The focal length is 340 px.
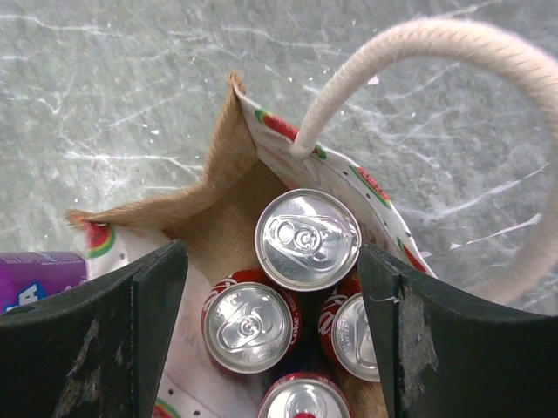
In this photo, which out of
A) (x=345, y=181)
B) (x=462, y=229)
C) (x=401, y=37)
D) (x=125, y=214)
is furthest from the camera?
(x=462, y=229)

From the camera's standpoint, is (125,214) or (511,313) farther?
(125,214)

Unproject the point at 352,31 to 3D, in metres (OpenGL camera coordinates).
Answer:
(0.068, 0.178, -0.346)

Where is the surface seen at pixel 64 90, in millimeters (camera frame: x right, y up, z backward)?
(-225, 118, -344)

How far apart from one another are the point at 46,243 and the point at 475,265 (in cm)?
41.2

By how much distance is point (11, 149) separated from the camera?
339mm

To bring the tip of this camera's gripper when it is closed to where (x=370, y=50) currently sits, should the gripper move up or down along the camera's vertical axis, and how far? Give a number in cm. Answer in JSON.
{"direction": "up", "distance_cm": 6.3}

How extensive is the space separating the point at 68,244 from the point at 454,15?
448 mm

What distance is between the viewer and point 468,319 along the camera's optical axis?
2.54 inches

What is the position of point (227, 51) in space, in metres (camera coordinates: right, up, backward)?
(-0.059, 0.157, -0.345)

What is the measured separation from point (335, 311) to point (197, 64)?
275 millimetres

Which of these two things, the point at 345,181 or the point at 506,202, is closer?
the point at 345,181

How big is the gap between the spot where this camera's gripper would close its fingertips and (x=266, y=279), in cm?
7.1

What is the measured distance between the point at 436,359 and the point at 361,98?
11.79 inches

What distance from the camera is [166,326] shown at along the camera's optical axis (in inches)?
4.74

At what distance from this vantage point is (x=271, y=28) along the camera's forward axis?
0.347 metres

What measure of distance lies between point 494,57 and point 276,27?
0.309m

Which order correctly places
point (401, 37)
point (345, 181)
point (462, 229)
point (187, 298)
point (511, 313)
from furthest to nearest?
point (462, 229) > point (187, 298) > point (345, 181) > point (401, 37) > point (511, 313)

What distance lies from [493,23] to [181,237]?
1.236ft

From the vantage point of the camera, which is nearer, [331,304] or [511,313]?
[511,313]

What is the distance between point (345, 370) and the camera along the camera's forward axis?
0.700 feet

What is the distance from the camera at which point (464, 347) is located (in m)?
0.065

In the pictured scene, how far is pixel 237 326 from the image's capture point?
0.673 ft

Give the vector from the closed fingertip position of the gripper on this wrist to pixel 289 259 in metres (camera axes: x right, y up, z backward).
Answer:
(0.005, -0.011, -0.029)

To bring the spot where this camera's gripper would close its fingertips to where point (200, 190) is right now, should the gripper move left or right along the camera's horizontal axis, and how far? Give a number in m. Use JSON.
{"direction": "left", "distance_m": 0.044}

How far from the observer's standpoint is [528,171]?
32.9 cm

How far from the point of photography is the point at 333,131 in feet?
1.101
